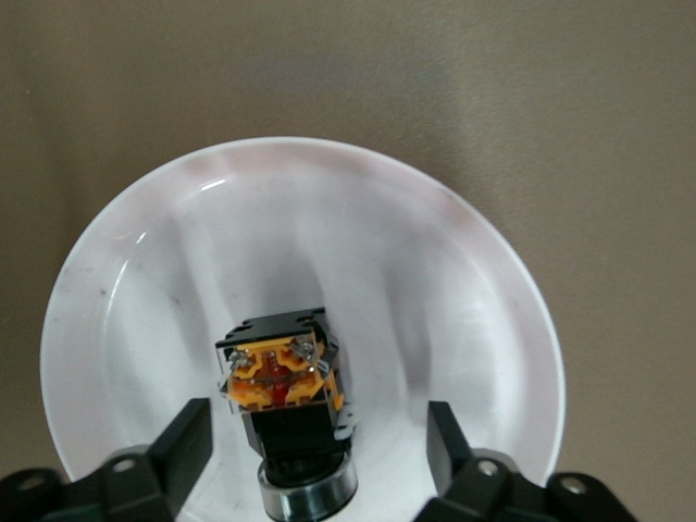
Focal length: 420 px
Distance from the fingertips to the white plate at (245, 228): 78 mm.
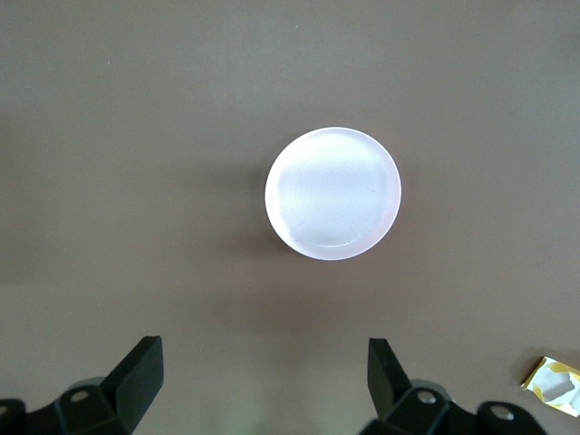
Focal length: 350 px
Distance from the fingertips to the white plate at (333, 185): 347 mm.
